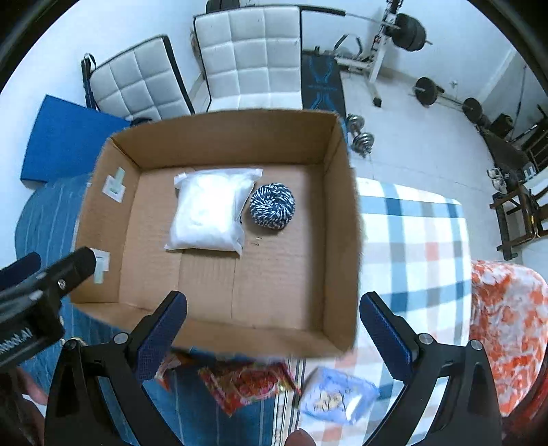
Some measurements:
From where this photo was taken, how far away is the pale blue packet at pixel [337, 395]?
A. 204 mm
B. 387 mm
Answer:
A
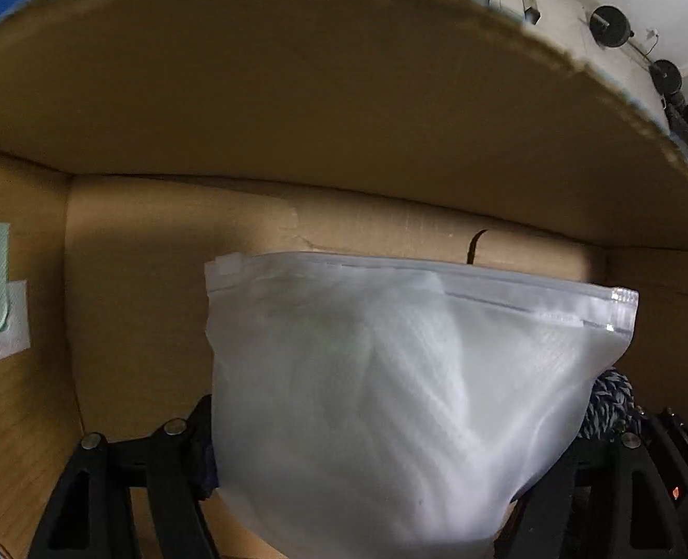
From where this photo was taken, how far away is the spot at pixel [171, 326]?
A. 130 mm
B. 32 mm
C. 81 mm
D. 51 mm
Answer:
A
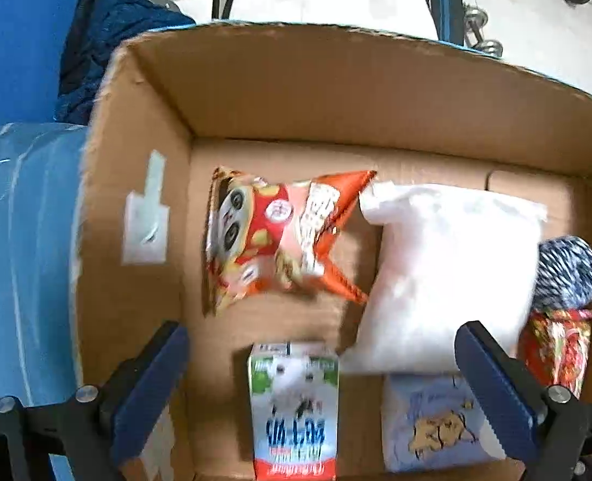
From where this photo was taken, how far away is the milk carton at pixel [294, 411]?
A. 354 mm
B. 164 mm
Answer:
B
